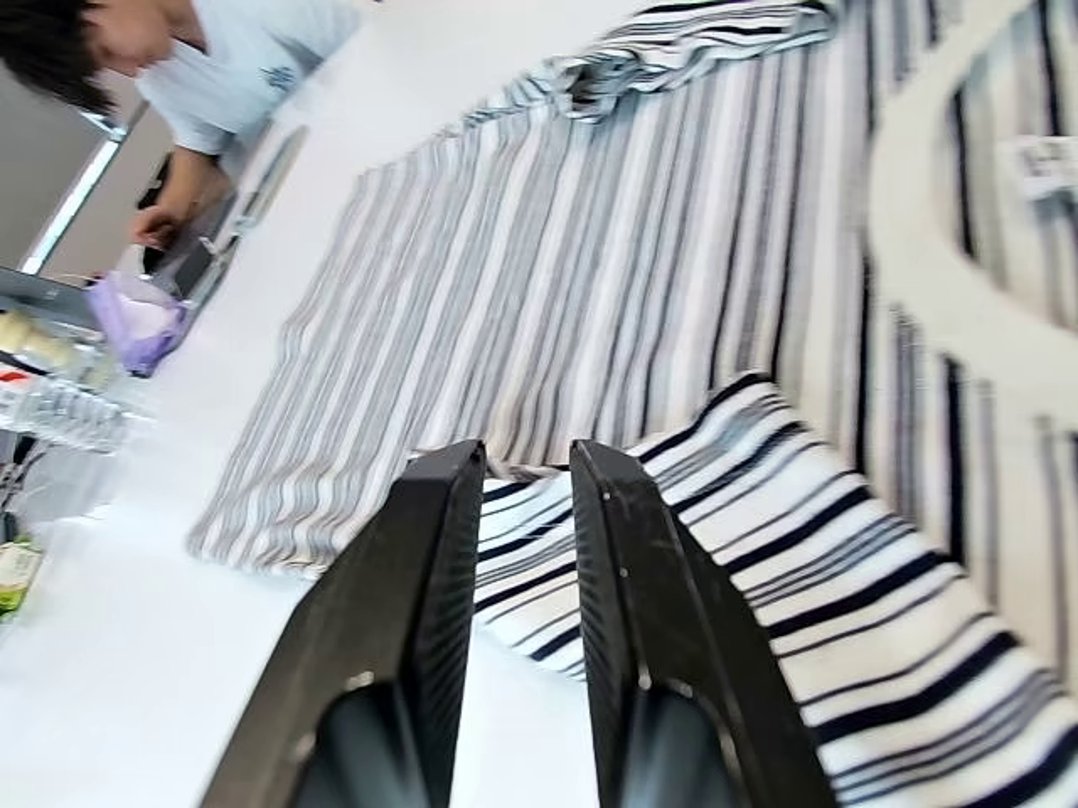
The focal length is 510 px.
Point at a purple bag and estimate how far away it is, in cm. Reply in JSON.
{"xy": [140, 318], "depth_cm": 65.0}
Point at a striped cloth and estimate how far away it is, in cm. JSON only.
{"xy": [927, 706], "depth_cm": 9.2}
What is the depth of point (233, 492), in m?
0.339
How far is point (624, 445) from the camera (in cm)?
16.2
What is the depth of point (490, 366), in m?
0.230
